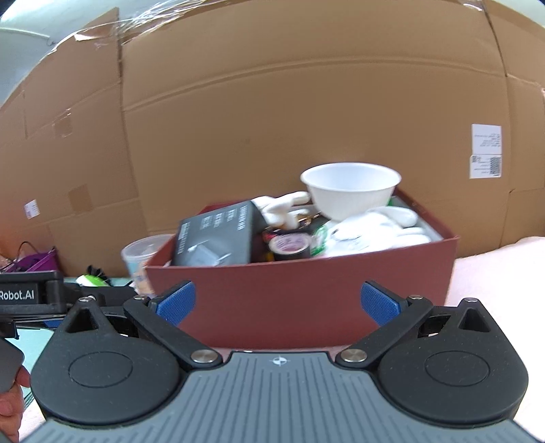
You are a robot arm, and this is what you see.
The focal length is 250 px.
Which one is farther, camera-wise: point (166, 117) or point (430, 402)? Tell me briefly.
Given point (166, 117) and point (430, 402), the farther one from the lens is point (166, 117).

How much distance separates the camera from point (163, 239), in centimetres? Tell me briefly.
Point (163, 239) has a depth from the camera of 36.0cm.

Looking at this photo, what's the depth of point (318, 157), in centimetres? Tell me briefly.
Measured from the camera, point (318, 157) is 34.4cm away.

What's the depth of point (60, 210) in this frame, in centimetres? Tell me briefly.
The distance between the lens and point (60, 210) is 41.9cm.

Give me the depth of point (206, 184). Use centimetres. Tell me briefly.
Measured from the camera, point (206, 184) is 37.3cm away.

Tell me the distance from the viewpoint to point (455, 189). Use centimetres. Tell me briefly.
Point (455, 189) has a depth from the camera of 33.6cm.

